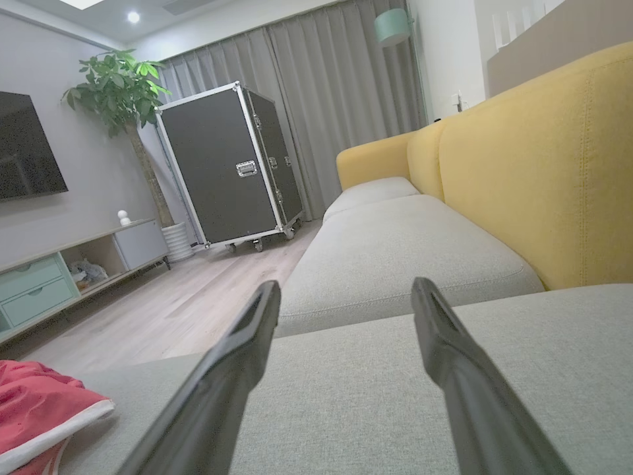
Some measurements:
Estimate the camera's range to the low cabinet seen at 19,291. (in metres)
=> Around 1.84 m.
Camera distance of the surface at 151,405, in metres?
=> Around 0.39 m.
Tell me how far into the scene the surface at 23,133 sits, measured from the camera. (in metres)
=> Around 2.35 m.
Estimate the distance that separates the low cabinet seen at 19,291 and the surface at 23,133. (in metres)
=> Around 1.17 m.
